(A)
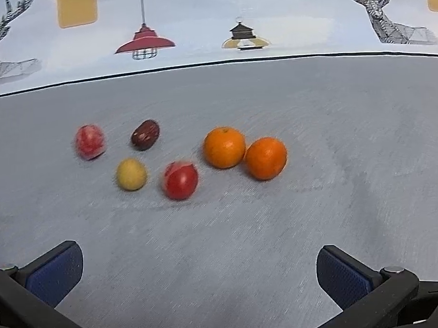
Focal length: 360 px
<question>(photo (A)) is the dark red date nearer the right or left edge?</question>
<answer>left</answer>
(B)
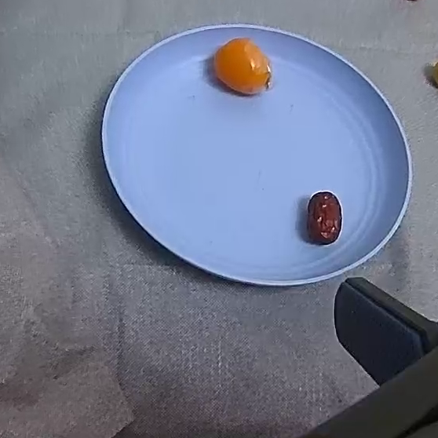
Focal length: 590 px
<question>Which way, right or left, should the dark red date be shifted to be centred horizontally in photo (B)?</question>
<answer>left</answer>
